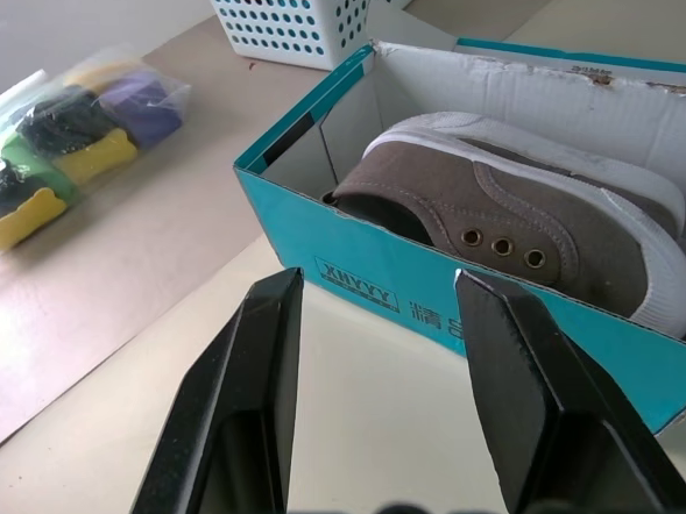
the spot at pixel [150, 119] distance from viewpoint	39.8 cm
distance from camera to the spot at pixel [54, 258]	35.6 cm
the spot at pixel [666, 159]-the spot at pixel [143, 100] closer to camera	the spot at pixel [666, 159]
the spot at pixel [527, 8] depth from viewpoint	43.2 cm
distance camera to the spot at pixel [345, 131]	27.4 cm
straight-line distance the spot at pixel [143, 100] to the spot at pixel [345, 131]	21.7 cm
